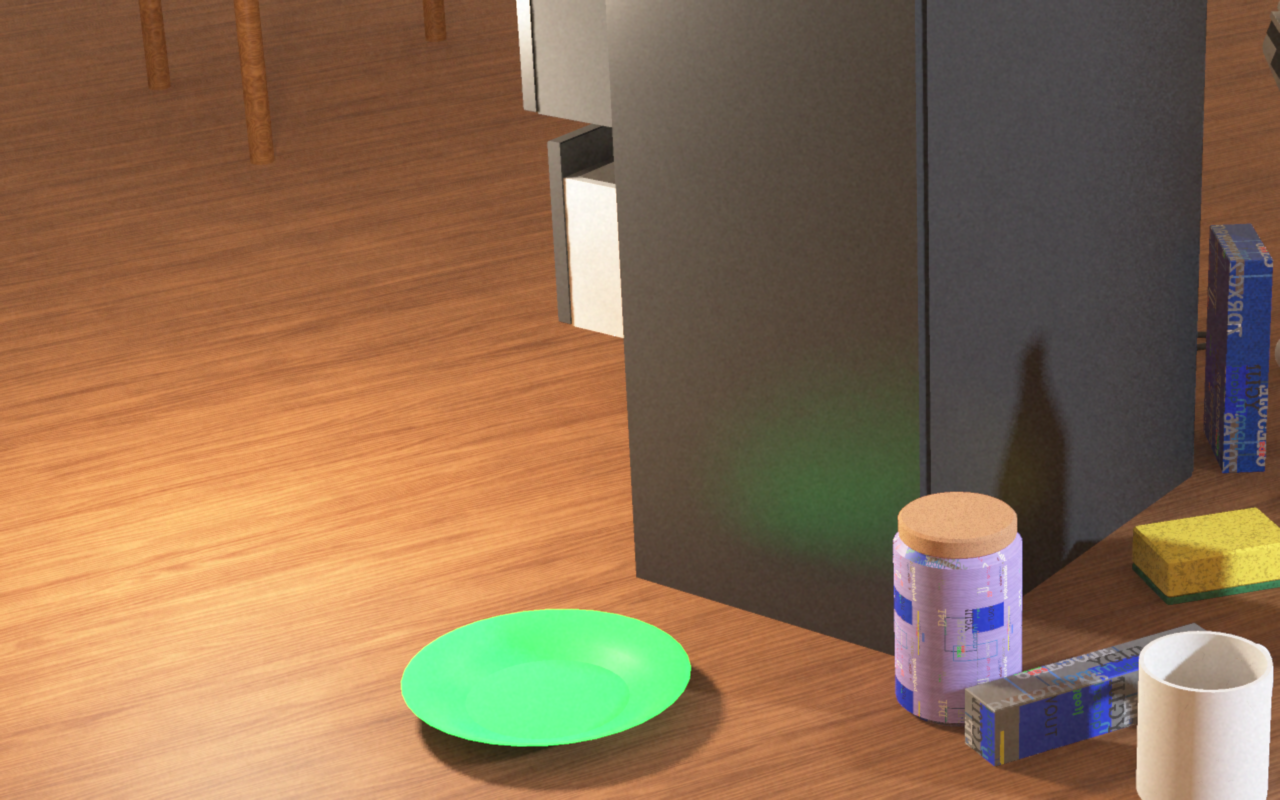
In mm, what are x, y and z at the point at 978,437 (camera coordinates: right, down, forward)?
(242, 27, 2004)

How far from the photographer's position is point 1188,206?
2191 mm

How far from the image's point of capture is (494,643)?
2046 mm

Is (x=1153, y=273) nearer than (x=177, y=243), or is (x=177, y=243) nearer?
(x=1153, y=273)

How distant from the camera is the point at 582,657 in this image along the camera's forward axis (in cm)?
203.6

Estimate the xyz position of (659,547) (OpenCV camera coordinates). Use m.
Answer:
(0.015, 0.113, 2.141)

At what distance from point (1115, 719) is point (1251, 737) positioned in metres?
0.14

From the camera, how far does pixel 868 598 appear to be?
2.02 m

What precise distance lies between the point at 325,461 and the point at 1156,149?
758 mm

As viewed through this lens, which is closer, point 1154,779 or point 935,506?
point 1154,779

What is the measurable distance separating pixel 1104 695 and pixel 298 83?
1892mm

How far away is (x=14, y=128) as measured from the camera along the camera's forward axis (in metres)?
3.40

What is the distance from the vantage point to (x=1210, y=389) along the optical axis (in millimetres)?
2336

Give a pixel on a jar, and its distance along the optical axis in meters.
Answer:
(955, 601), 1.884 meters

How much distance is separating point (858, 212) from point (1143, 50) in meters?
0.31

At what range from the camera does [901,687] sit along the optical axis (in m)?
1.94

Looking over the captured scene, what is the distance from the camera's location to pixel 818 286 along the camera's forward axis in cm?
195.9

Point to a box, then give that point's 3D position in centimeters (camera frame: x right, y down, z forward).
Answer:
(1237, 347), at (48.0, -4.2, 225.3)
